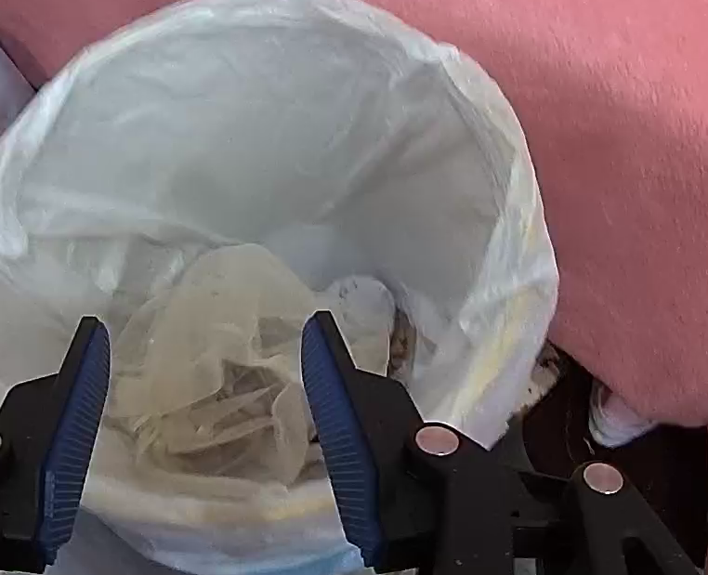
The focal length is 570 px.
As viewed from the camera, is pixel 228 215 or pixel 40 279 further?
pixel 228 215

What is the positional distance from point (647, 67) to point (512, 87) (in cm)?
6.4

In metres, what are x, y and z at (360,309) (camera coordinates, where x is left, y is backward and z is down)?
(-0.004, -0.387, 0.015)

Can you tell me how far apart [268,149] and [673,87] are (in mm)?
238

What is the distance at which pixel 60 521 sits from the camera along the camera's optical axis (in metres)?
0.073

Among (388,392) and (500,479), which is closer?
(500,479)

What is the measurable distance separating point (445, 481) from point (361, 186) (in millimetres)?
290

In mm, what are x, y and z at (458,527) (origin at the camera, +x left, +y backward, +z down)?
(-15, -72, 32)

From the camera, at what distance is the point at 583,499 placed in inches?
3.13

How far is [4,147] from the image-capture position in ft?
0.737

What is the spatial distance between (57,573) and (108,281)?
0.186 metres

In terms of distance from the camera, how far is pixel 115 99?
273 mm

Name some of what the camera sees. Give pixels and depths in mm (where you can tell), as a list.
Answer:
- crumpled clear plastic sheet [220,361]
- white plastic bag [247,147]: 344 mm

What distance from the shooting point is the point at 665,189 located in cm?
23.7

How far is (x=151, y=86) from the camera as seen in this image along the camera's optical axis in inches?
11.14

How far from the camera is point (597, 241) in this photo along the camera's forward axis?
28.3cm

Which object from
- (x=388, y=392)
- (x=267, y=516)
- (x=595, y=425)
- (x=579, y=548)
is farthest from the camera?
(x=595, y=425)

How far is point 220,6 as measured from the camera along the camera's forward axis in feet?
0.855
